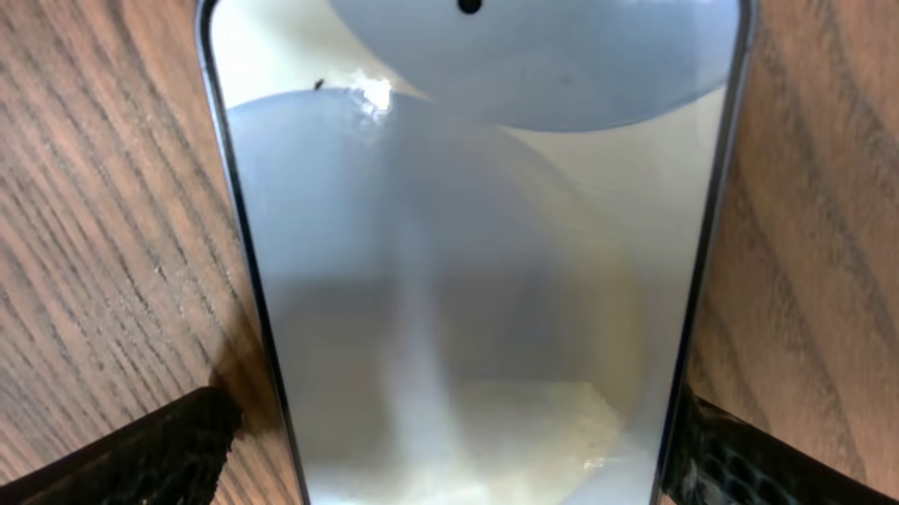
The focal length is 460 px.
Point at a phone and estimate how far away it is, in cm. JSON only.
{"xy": [475, 142], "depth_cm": 7.2}
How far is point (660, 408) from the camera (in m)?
0.09
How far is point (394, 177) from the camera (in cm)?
7.4
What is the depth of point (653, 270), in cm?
8.1
